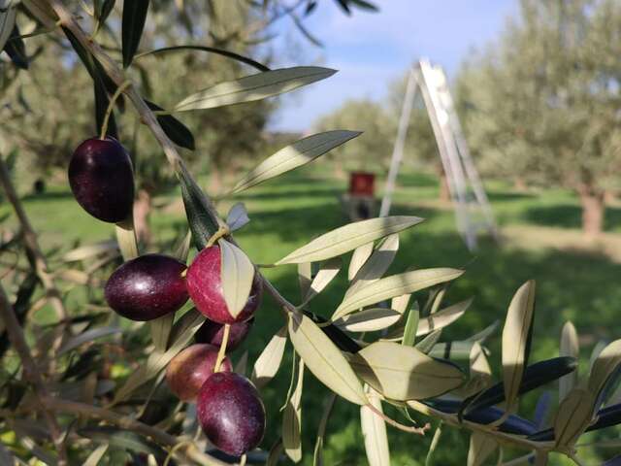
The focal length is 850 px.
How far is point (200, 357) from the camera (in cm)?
25.1
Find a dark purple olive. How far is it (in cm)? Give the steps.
Pixel: (103, 179)
Opposite edges: (91, 138), (115, 222)
Size in the image = sqrt((115 - 91)**2 + (222 - 138)**2) = 87 px
Actual size ~ 2.5 cm
Depth = focal length * actual size / size in the image = 850 * 2.5 / 87 = 24.4 cm
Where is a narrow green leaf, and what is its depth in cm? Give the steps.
Pixel: (253, 87)
Opposite edges: (174, 109), (333, 70)
Size in the image = sqrt((333 - 174)**2 + (109 - 70)**2) = 164 px
Actual size ~ 4.8 cm
Depth = focal length * actual size / size in the image = 850 * 4.8 / 164 = 24.9 cm
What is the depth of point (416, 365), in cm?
23.6
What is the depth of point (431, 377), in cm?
23.5
